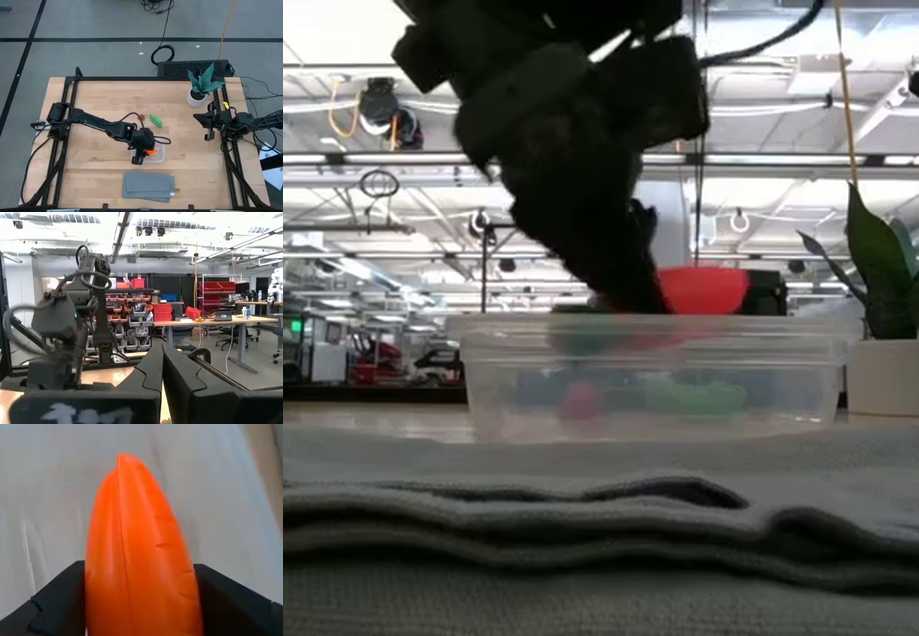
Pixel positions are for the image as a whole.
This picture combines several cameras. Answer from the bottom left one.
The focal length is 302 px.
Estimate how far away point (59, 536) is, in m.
0.162
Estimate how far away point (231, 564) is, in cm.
16.5
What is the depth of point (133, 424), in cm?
18.0
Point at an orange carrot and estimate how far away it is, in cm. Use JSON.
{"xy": [142, 596], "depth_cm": 8.3}
